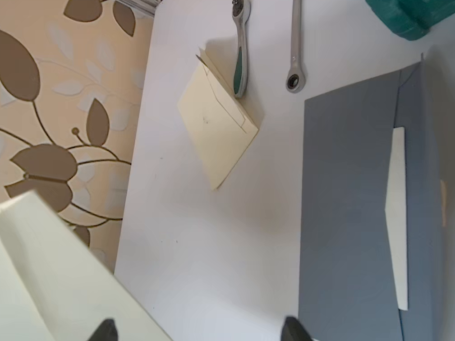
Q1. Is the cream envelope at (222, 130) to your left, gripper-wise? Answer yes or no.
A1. no

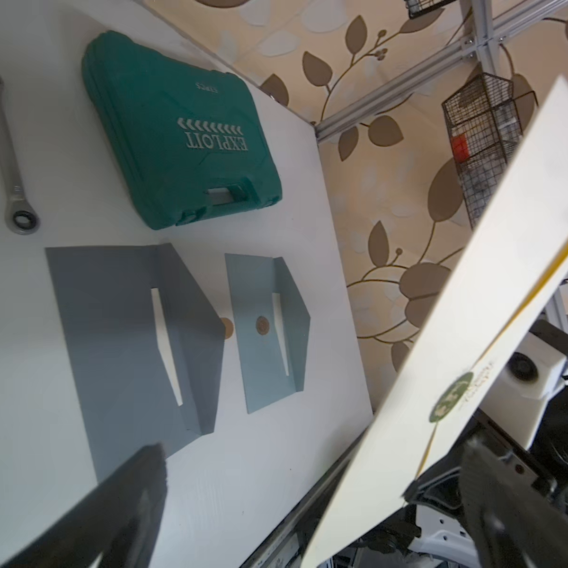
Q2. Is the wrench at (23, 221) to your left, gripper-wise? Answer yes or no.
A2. yes

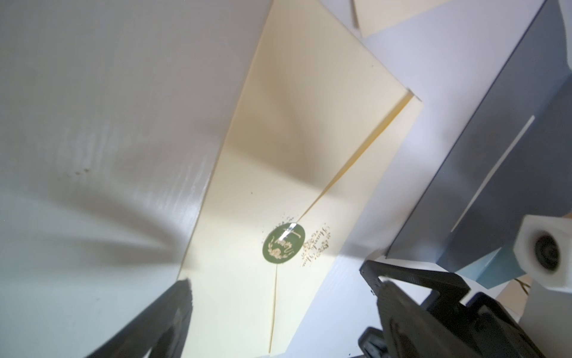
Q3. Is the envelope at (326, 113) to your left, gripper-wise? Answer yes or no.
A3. no

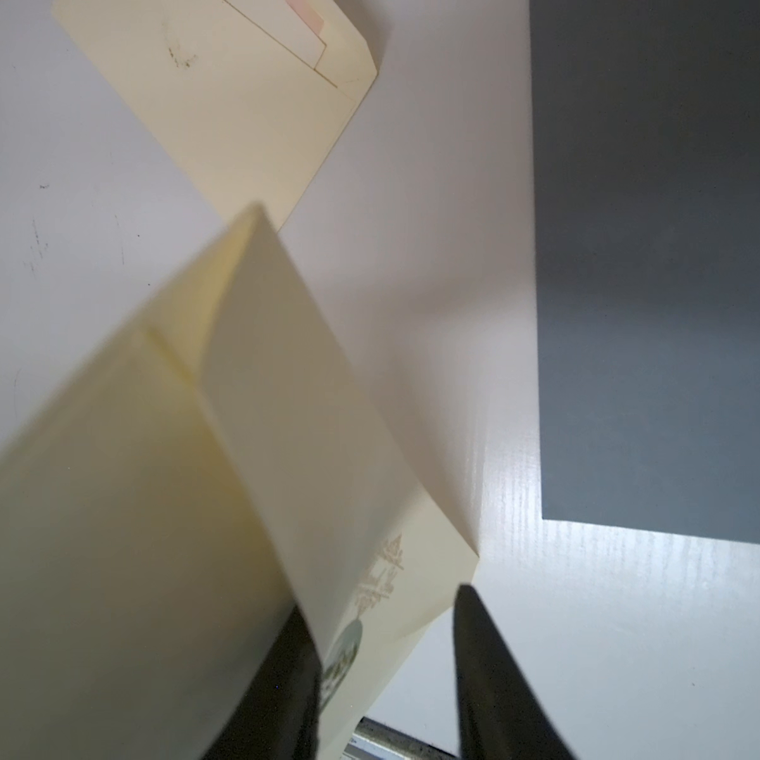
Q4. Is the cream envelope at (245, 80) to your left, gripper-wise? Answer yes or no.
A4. yes

